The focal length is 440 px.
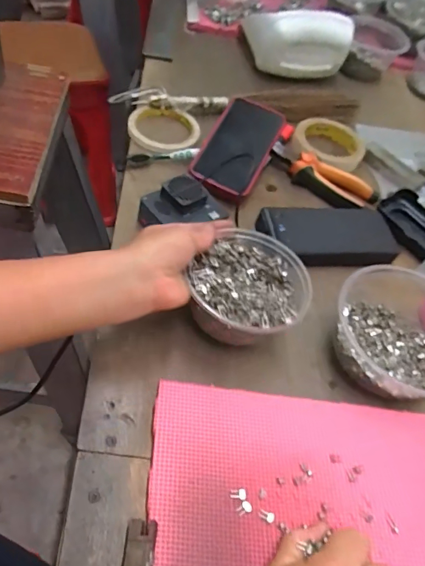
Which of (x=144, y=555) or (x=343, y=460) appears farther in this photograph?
(x=343, y=460)

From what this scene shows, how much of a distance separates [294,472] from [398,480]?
90mm

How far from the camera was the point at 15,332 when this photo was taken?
326 mm

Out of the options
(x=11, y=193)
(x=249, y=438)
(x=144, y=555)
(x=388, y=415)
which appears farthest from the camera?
(x=11, y=193)

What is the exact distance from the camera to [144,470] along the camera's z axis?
341mm

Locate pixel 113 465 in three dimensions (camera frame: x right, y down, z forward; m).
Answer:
(-0.081, 0.150, 0.337)

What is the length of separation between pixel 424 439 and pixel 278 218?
0.27 meters

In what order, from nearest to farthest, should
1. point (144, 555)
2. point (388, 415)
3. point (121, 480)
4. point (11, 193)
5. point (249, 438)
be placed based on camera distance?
point (144, 555) → point (121, 480) → point (249, 438) → point (388, 415) → point (11, 193)

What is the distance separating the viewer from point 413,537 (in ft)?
1.15

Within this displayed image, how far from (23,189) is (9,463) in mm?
707

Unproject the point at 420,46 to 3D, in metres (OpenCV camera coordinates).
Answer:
(0.335, -0.383, 0.822)

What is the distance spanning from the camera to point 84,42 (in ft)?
3.58

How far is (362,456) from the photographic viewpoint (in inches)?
14.93

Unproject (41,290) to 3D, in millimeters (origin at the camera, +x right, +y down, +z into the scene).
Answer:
(-131, 7, 319)

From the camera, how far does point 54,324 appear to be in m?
0.33

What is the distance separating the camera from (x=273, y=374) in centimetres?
43.1

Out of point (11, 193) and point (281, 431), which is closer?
point (281, 431)

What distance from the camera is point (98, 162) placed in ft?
4.52

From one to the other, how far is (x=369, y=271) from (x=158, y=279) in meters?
0.22

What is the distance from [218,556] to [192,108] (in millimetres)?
561

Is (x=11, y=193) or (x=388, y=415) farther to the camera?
(x=11, y=193)

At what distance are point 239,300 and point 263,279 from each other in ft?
0.17

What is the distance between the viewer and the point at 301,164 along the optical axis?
602 millimetres
